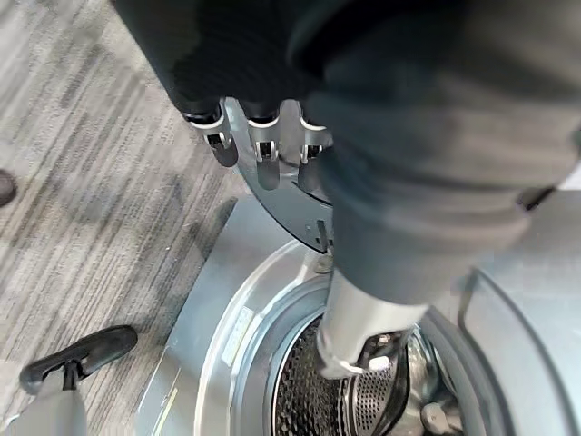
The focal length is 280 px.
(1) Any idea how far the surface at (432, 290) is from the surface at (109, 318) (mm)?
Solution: Approximately 604 mm.
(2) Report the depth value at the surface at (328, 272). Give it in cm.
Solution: Close to 37.4 cm.
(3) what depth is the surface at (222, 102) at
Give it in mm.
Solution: 118 mm.
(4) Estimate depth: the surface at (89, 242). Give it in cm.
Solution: The surface at (89, 242) sits about 49.1 cm away.
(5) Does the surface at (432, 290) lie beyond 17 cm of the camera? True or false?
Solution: False
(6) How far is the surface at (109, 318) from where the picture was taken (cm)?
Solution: The surface at (109, 318) sits about 52.1 cm away.
